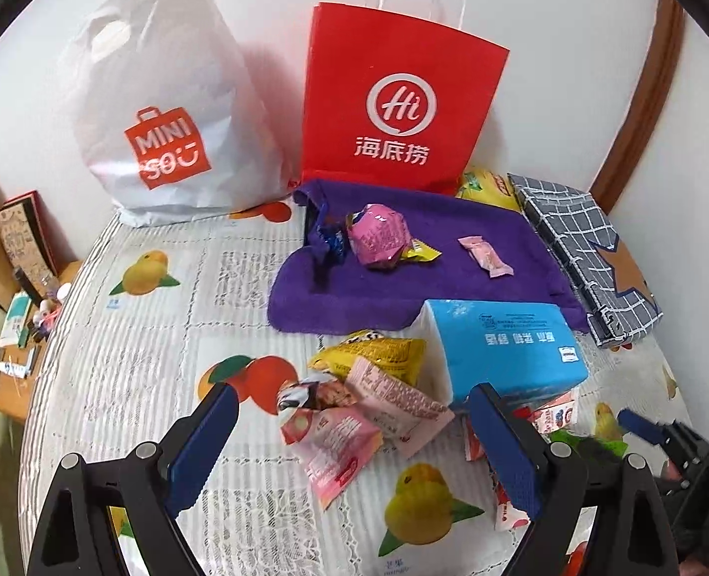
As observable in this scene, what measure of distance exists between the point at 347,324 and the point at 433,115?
0.908 feet

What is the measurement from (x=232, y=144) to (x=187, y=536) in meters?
0.360

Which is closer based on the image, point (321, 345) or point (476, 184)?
point (321, 345)

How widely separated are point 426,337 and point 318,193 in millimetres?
229

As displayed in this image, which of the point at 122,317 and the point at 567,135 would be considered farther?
the point at 567,135

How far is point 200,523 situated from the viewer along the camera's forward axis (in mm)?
142

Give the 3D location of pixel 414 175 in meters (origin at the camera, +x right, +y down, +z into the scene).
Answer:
(0.081, -0.154, 0.393)

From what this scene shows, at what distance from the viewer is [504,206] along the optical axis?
445 mm

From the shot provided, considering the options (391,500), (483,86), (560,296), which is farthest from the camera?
(560,296)

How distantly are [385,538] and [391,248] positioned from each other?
0.251 metres

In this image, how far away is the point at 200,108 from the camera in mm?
240

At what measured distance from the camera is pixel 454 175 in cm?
39.7

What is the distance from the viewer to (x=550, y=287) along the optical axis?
33.9 centimetres

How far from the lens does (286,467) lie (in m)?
0.185

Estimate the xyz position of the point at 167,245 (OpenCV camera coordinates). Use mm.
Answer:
(-220, -53, 312)

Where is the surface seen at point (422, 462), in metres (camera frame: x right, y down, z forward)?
(0.052, 0.131, 0.202)

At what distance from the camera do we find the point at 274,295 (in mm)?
259

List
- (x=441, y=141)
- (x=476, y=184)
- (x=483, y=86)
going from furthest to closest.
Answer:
(x=476, y=184)
(x=441, y=141)
(x=483, y=86)

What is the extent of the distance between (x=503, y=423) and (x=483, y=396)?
0.016 m

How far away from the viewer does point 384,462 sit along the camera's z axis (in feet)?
0.651

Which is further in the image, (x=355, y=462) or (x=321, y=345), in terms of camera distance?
(x=321, y=345)

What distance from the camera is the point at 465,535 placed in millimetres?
157

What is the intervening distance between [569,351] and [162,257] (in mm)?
427
